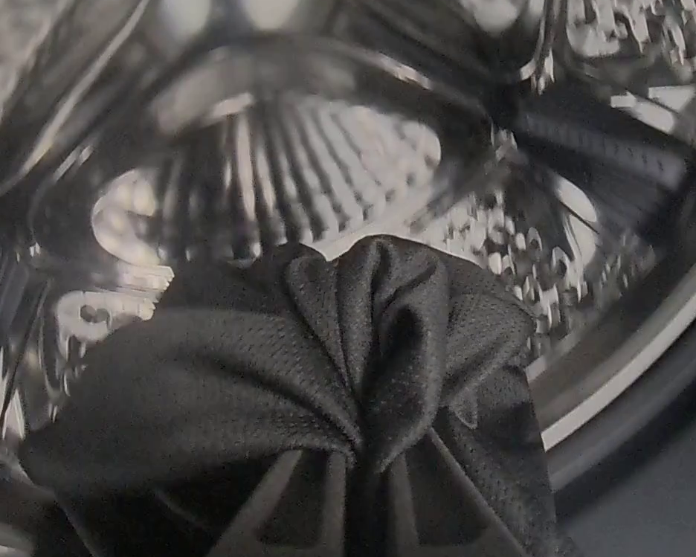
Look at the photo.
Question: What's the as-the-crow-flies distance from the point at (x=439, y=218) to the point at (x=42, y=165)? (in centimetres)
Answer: around 30.8 centimetres

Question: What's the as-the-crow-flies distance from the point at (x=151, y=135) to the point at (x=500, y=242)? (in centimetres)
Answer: around 26.2 centimetres

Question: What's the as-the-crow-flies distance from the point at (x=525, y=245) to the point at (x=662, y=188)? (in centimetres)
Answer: around 11.1 centimetres

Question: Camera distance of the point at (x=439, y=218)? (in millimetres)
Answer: around 323 millimetres

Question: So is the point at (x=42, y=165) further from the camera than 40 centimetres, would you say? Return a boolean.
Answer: false

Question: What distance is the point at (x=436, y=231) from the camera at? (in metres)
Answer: around 0.319 metres

